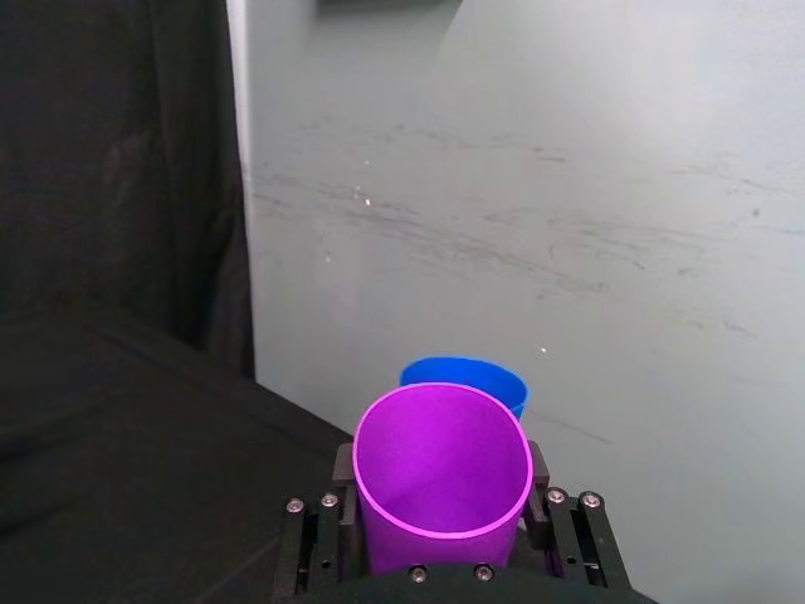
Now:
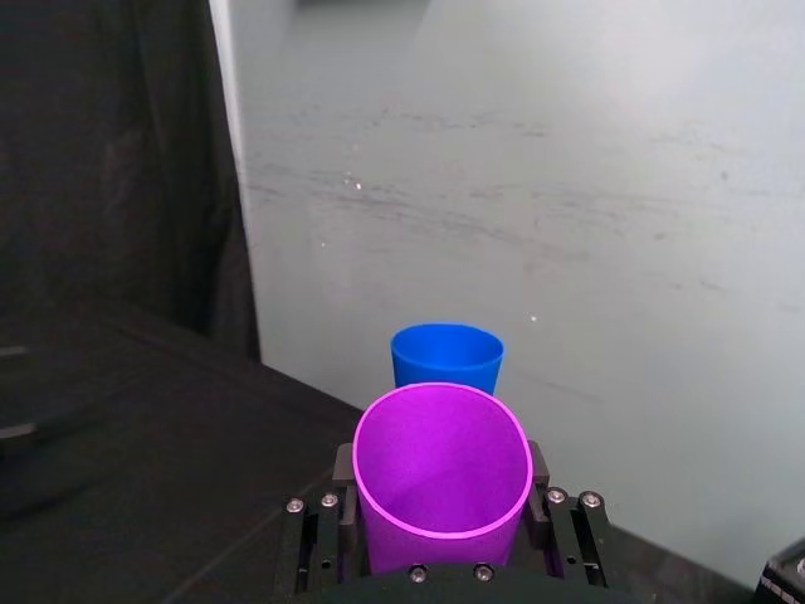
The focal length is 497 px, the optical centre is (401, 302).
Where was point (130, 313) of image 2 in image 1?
[121, 320]
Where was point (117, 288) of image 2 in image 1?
[111, 293]
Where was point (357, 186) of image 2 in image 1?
[367, 202]
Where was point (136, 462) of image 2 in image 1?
[111, 486]
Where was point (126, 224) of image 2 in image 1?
[125, 227]
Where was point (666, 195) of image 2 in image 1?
[692, 230]
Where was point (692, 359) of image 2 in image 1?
[712, 403]
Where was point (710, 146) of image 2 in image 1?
[742, 181]
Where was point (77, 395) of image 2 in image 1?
[55, 406]
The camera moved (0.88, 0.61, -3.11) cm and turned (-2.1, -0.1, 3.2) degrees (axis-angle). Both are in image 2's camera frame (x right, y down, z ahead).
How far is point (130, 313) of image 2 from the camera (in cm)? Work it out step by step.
Same point in image 1: (121, 320)
Lens distortion: small
With the camera's turn undone = (121, 320) rotated by (2.1, 0.1, -3.2) degrees = (123, 317)
Disparity in x = 123 - 130 = -7 px, too small to triangulate
Depth: about 74.6 cm
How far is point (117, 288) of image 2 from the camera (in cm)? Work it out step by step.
Same point in image 1: (111, 293)
Lens distortion: small
With the camera's turn undone = (111, 293) rotated by (2.1, 0.1, -3.2) degrees = (111, 291)
Disparity in x = 111 - 117 = -6 px, too small to triangulate
Depth: about 84.8 cm
